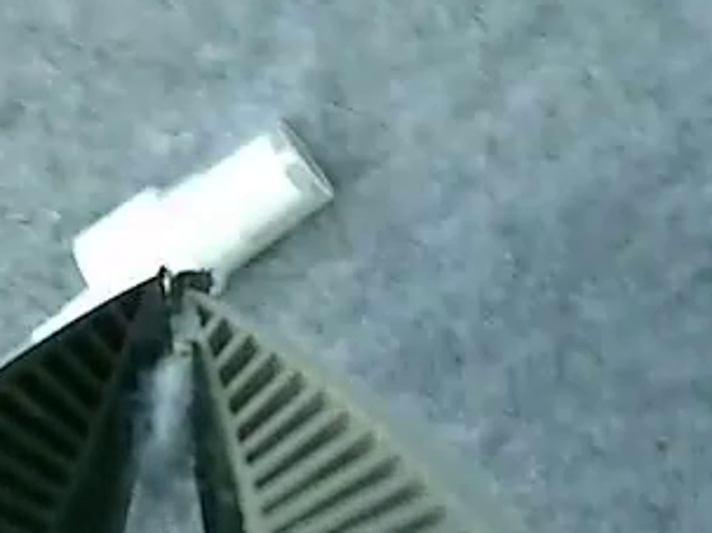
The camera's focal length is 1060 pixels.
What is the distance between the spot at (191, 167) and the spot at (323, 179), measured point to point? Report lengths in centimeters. About 2.4 centimetres.
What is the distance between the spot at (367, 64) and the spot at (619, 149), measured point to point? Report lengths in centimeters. About 4.9 centimetres.
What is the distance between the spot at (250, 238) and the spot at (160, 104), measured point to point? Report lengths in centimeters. About 2.9 centimetres.
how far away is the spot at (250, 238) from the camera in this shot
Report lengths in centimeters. 18.9 centimetres.
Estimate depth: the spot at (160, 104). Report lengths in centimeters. The camera is 17.9 centimetres from the spot at (160, 104).
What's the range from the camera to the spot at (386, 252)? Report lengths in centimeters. Around 20.2 centimetres.
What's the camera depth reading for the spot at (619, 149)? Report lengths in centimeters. That's 19.7 centimetres.
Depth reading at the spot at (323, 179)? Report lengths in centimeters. Looks like 18.9 centimetres.
